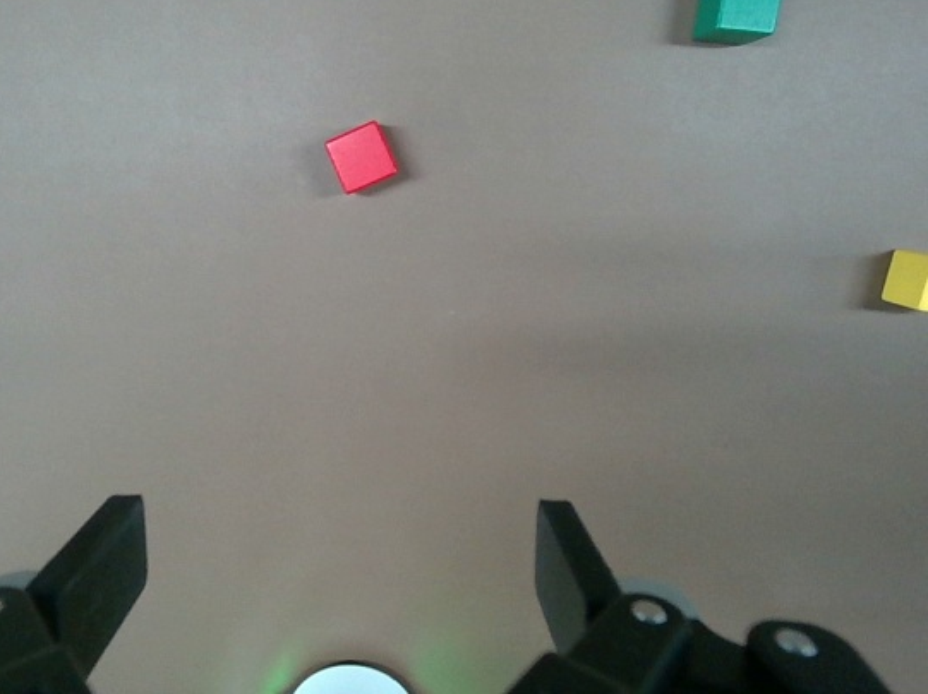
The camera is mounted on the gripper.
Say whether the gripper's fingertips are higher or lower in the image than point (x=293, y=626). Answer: higher
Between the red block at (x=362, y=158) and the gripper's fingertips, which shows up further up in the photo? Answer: the red block at (x=362, y=158)
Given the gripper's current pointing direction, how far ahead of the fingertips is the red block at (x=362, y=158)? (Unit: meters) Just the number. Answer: 0.421
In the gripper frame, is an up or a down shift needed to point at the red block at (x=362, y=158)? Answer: up
